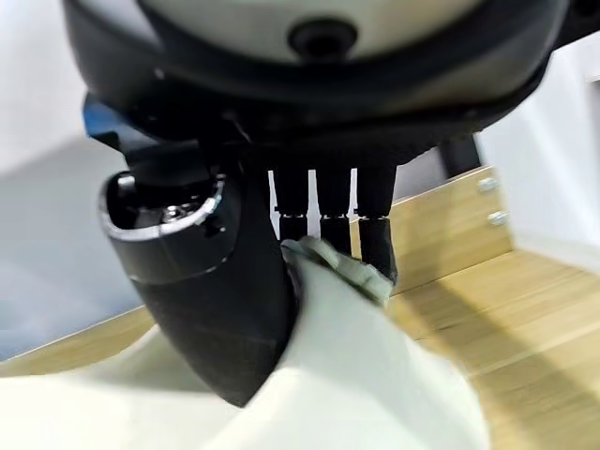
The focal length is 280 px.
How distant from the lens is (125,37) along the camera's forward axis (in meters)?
0.040

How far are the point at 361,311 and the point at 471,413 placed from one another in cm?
6.1

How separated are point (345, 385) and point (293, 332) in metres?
0.018

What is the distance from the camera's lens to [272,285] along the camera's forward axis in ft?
0.220

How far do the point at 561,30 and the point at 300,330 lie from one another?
100 mm

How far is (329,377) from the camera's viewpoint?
0.225ft

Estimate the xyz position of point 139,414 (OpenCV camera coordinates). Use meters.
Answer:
(-0.055, 0.062, 0.097)

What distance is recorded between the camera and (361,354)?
7.7 cm

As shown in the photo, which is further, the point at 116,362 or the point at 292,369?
the point at 116,362

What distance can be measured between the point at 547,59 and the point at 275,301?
81 millimetres

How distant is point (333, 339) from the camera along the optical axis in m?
0.075

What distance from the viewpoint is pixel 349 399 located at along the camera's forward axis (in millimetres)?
68

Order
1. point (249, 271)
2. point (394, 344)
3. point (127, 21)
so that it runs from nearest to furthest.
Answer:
point (127, 21)
point (249, 271)
point (394, 344)

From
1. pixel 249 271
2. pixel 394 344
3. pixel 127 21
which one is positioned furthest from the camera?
pixel 394 344

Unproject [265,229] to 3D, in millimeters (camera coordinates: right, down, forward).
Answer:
(-8, -1, 65)

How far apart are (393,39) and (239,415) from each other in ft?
0.256

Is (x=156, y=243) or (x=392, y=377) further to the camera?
(x=392, y=377)

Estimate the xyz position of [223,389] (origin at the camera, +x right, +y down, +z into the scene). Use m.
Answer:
(-0.020, 0.041, 0.075)

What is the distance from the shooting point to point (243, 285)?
6.1 cm

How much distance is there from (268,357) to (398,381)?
39 mm

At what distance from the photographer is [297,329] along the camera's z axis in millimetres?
74

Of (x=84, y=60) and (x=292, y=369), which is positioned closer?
(x=84, y=60)

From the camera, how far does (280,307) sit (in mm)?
70
